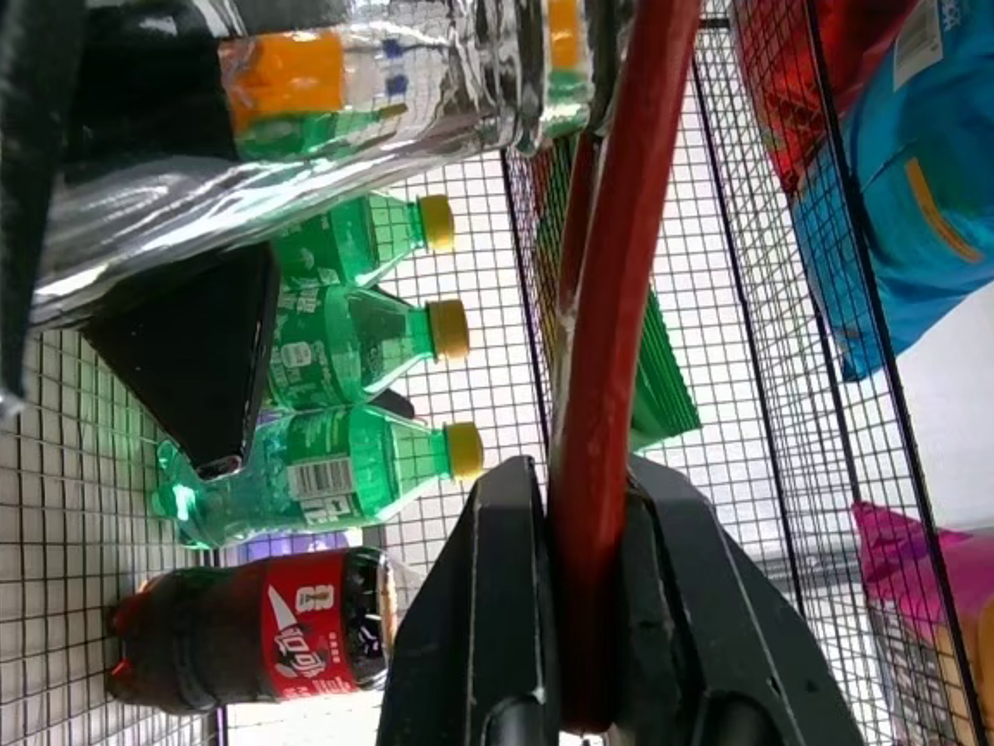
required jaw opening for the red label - 0.030m
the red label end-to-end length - 0.055m
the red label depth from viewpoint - 0.264m
